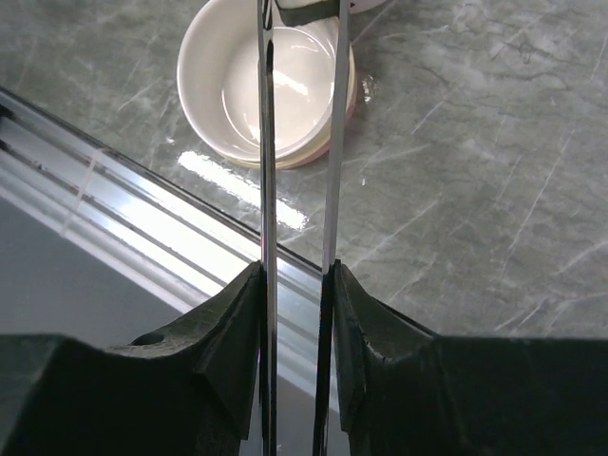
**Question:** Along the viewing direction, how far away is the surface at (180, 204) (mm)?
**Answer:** 313 mm

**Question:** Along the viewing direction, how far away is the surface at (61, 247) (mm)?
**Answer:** 342 mm

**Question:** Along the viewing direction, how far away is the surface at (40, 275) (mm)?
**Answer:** 350 mm

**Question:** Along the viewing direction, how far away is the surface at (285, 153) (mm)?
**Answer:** 233 mm

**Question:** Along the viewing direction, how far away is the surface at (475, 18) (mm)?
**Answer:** 250 mm

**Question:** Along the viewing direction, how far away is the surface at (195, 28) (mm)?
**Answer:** 235 mm

